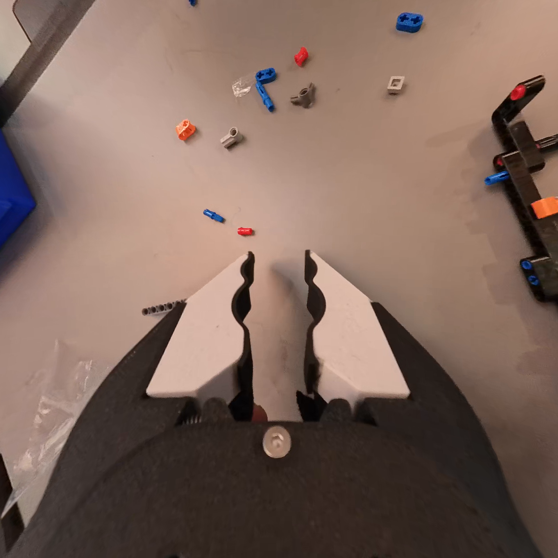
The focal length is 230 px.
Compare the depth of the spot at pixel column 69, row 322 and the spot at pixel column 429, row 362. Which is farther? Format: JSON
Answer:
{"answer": "spot at pixel column 69, row 322"}
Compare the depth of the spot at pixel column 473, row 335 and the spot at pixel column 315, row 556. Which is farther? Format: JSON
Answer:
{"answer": "spot at pixel column 473, row 335"}
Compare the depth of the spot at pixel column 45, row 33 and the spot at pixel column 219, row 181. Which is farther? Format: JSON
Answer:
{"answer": "spot at pixel column 45, row 33"}
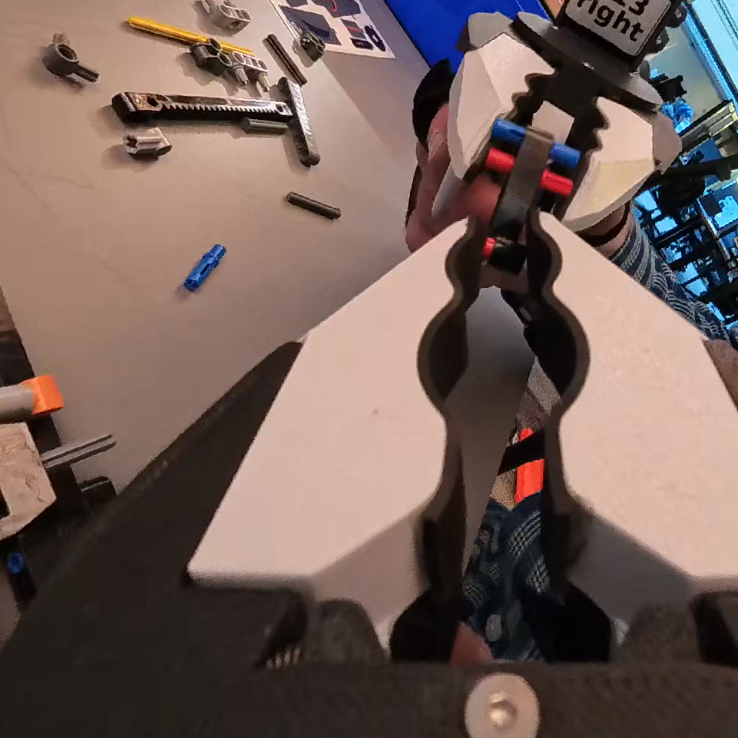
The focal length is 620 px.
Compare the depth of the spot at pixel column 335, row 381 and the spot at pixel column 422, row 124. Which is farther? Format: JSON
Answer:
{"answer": "spot at pixel column 422, row 124"}
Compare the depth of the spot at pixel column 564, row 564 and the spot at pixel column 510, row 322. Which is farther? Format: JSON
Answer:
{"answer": "spot at pixel column 510, row 322"}
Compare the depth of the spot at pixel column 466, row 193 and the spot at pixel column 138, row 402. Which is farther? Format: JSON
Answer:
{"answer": "spot at pixel column 466, row 193"}
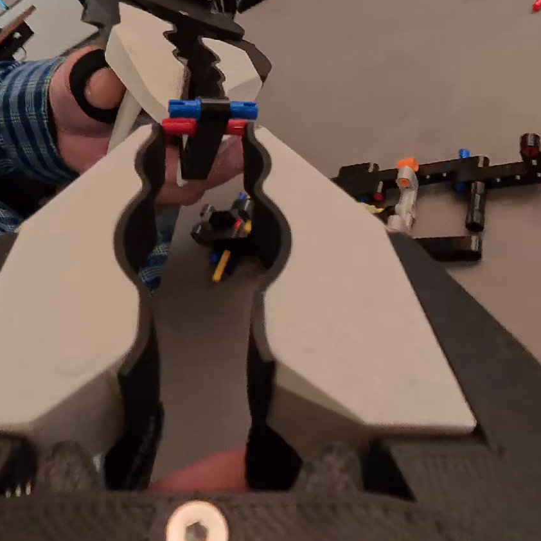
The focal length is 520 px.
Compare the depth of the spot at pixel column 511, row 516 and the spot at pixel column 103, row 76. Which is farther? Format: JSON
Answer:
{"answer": "spot at pixel column 103, row 76"}
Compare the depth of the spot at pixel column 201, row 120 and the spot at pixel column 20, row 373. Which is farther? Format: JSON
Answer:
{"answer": "spot at pixel column 201, row 120"}
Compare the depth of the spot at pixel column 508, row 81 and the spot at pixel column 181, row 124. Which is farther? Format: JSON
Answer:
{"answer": "spot at pixel column 508, row 81"}
